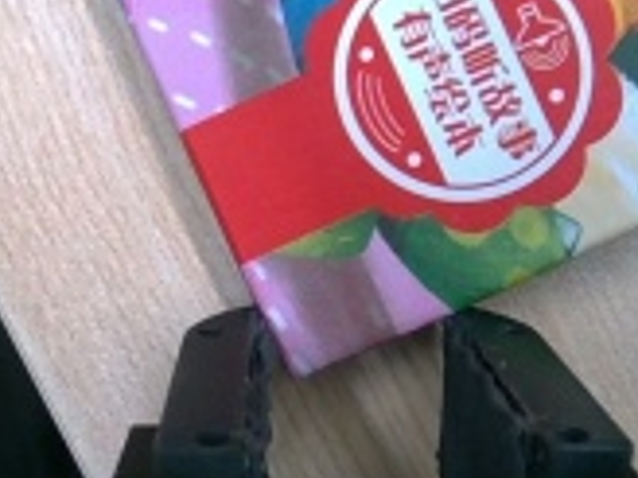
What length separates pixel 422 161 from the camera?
0.114 metres

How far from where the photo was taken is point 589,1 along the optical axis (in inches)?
4.54

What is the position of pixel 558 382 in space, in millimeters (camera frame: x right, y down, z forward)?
(23, 14, 81)

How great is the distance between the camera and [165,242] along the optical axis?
0.125 metres

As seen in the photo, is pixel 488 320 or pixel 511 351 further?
pixel 488 320

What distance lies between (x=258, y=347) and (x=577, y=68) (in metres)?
0.056

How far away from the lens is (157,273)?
125 mm

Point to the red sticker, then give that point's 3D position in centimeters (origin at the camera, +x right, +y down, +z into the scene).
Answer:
[464,68], at (1.9, -2.2, 11.5)

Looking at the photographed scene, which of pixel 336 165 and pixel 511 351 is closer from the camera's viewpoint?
pixel 511 351

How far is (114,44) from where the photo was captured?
126 mm

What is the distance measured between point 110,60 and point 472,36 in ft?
0.171

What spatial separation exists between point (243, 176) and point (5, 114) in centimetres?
4.0

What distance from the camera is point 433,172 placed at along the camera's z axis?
0.374 feet

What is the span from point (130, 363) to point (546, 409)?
0.069 metres

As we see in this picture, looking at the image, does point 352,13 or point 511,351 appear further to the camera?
point 352,13

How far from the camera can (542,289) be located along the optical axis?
127mm

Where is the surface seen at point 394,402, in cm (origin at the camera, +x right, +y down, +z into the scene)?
(1.2, 2.5, 12.8)

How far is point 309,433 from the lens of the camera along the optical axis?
0.128 meters
